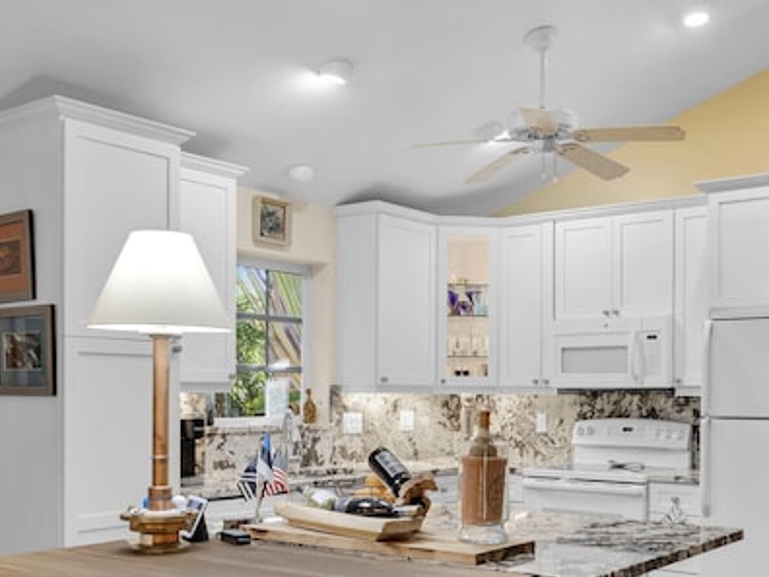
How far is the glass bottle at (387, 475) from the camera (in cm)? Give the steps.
Edge pixels: (372, 450), (404, 486)
True size ≈ 12.8 cm
Size in pixels = √((404 − 372)² + (486 − 450)²) = 48 px
Focal length ≈ 930 px
Distance = focal length × true size ÷ size in pixels = 930 × 12.8 ÷ 48 = 248.0 cm
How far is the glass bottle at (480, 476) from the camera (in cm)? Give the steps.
Edge pixels: (483, 408), (483, 543)
True size ≈ 32.4 cm
Size in pixels = 543 − 408 = 135 px
Distance = focal length × true size ÷ size in pixels = 930 × 32.4 ÷ 135 = 223.2 cm
